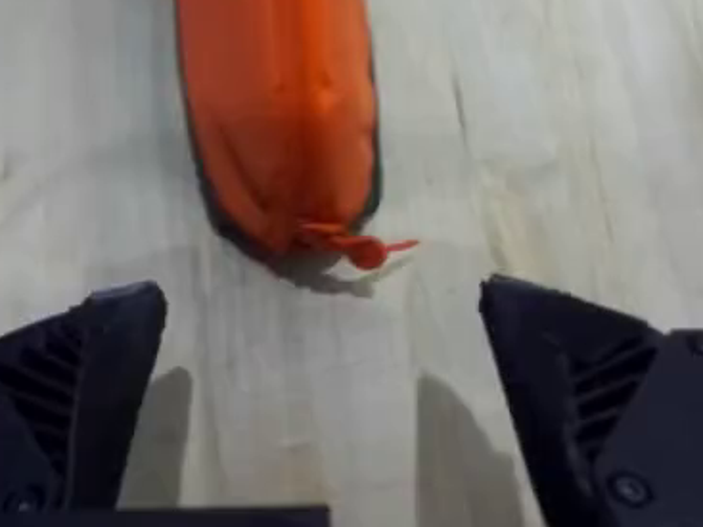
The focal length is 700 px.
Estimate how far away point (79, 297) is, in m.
0.290
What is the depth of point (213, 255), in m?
0.303
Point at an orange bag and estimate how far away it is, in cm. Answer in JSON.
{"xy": [274, 31], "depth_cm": 23.8}
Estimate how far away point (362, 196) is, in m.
0.274
